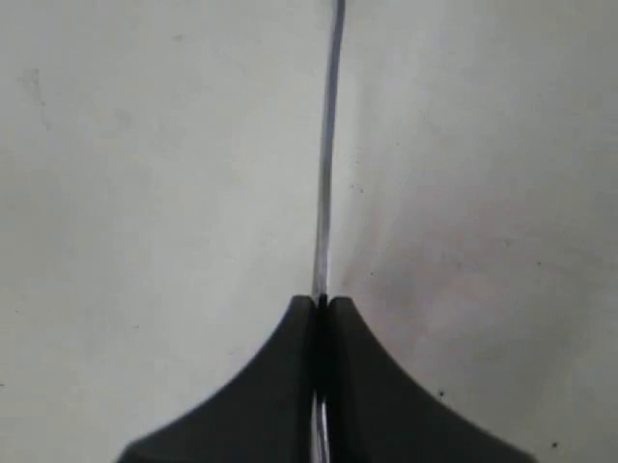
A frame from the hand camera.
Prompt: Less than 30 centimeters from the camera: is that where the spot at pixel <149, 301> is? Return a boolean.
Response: True

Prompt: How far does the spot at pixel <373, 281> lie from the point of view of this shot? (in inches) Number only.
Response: 6.4

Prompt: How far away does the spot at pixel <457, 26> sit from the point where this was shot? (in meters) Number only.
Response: 0.157

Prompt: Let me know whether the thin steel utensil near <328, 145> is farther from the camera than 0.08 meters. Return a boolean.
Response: True

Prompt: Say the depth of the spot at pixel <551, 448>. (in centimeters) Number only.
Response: 15.3

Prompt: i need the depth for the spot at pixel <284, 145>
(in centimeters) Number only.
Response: 16.9

